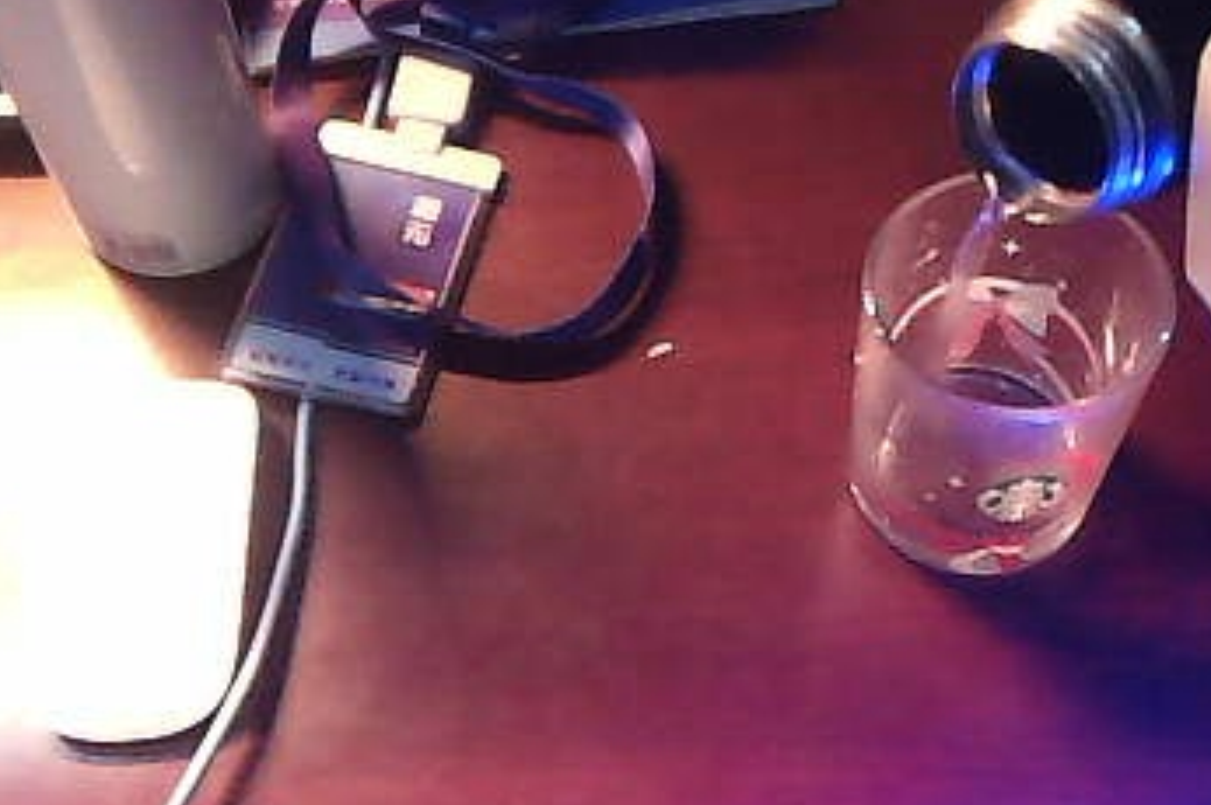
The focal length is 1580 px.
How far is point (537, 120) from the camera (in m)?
0.542
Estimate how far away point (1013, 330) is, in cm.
44.8
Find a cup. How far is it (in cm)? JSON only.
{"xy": [1009, 327], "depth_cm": 44.8}
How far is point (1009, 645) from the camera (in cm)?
45.3
